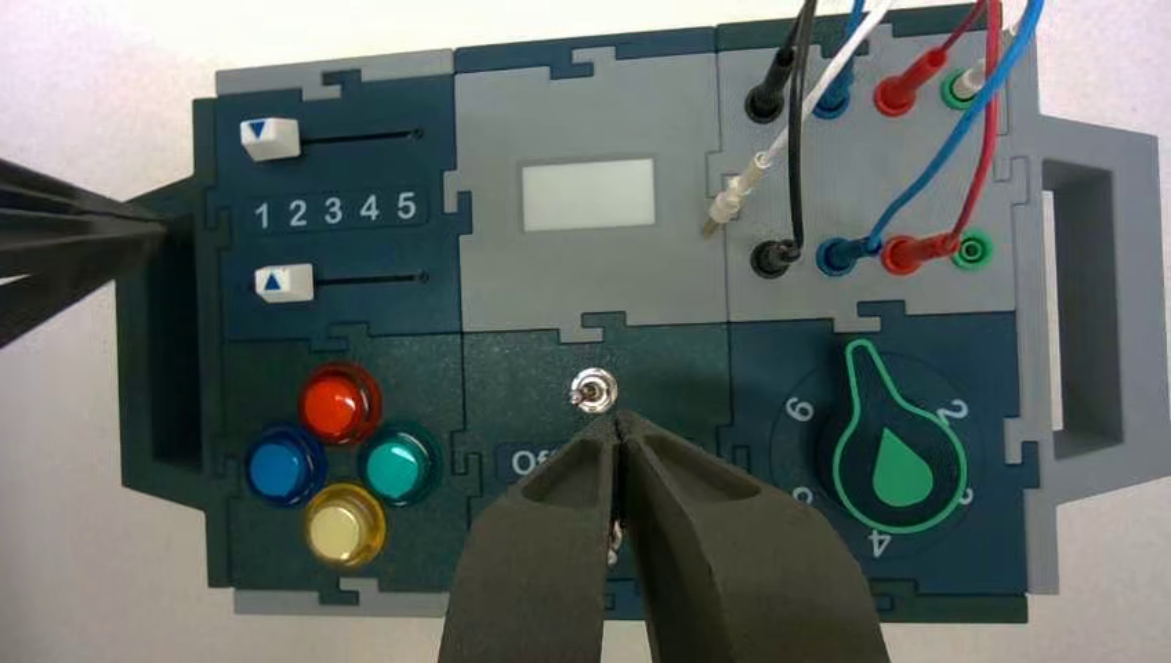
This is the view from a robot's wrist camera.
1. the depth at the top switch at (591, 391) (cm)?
Looks like 23 cm.
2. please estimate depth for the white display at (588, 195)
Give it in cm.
I'd say 23 cm.
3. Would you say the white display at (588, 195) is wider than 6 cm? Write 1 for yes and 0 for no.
0
